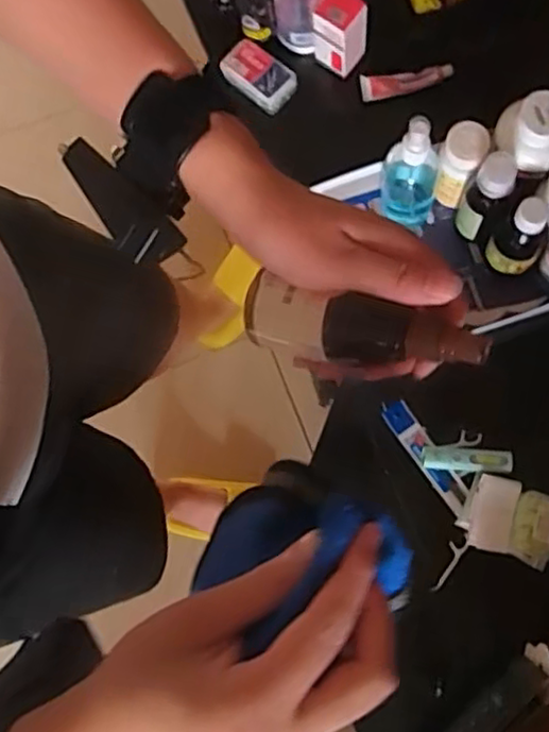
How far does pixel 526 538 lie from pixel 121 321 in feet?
1.412

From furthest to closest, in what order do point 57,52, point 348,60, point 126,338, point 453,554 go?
1. point 348,60
2. point 453,554
3. point 126,338
4. point 57,52

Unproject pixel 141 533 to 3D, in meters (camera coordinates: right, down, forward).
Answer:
(-0.114, 0.147, 0.617)

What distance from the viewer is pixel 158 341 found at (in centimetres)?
67.0

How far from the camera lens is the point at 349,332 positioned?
1.114 ft

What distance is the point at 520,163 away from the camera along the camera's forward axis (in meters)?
0.662

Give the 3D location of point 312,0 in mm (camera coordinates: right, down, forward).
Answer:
(43, -380, 742)

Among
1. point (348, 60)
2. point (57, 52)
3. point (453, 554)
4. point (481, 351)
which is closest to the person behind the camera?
point (481, 351)

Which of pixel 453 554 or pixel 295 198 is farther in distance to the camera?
pixel 453 554

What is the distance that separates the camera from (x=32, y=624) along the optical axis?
1.637 feet

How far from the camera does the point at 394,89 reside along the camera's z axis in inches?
31.14

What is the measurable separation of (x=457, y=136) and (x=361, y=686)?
0.565m

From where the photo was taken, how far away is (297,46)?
2.648ft

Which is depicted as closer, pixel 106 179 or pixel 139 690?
pixel 139 690

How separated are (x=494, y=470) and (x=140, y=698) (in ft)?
1.644

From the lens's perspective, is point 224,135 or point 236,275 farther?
point 236,275

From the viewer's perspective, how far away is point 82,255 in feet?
1.946

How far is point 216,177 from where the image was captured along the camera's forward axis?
335 millimetres

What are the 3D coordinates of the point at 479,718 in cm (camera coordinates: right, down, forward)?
(18.8, 32.3, 60.9)

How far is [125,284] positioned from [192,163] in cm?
27.9

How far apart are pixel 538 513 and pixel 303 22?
22.71 inches

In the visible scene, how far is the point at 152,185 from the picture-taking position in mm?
357

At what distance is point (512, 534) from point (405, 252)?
44.3 centimetres
